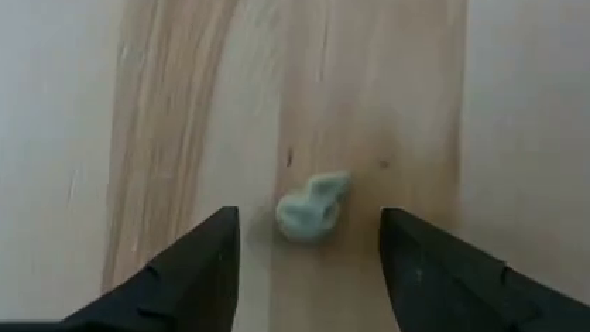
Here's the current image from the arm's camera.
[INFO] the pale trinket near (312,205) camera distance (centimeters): 10.9
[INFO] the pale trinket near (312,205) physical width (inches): 0.5
